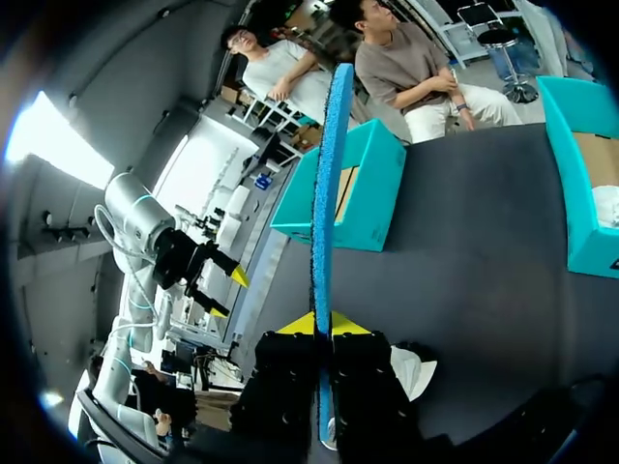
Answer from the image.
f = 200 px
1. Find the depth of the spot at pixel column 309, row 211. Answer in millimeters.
751 millimeters
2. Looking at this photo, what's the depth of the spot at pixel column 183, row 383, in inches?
119.8 inches
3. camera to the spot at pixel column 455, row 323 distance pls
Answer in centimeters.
26.1 centimeters
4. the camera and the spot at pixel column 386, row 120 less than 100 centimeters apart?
no
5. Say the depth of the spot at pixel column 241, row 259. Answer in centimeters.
135.0 centimeters
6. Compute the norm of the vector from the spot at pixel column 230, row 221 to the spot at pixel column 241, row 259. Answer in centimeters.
66.8 centimeters
